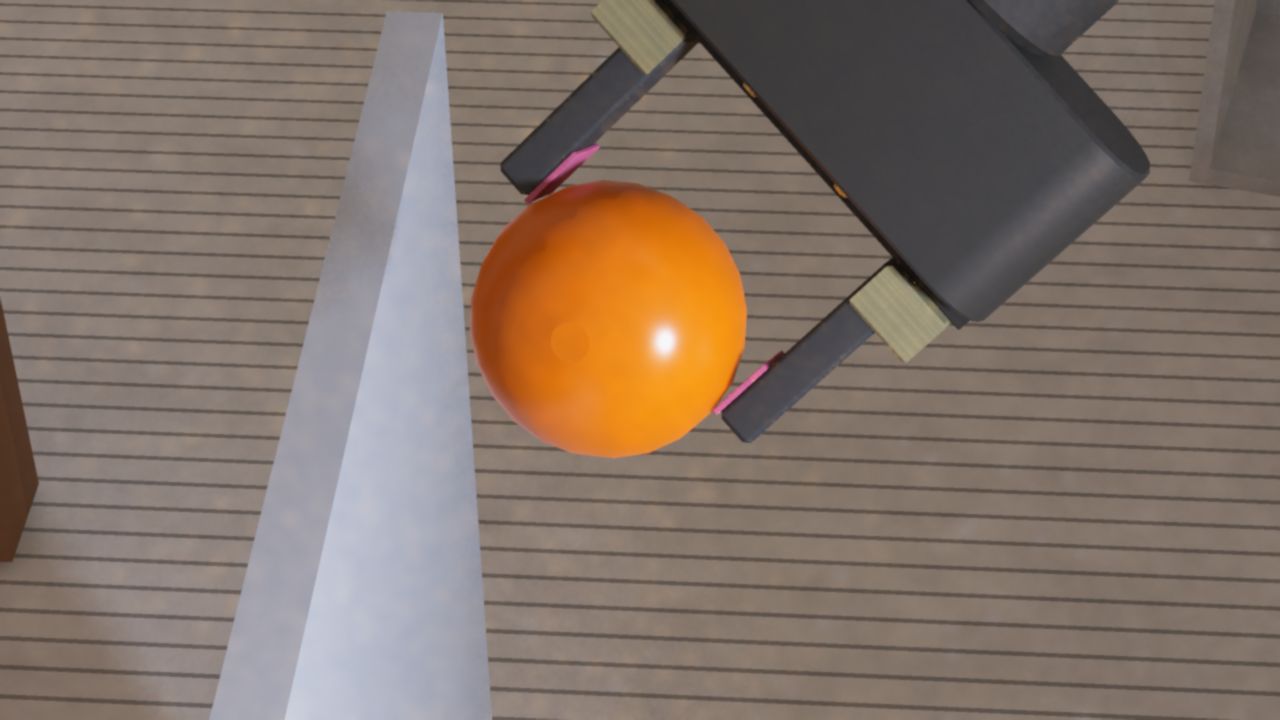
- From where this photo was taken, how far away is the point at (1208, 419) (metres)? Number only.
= 2.04
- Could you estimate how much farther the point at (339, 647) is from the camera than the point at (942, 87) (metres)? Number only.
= 0.14
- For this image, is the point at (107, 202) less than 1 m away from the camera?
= No
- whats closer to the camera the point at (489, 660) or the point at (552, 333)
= point at (552, 333)
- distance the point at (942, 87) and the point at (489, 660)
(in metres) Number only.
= 1.22
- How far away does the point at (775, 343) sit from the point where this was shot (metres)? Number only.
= 2.12
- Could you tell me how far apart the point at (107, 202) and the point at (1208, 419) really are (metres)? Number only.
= 0.88
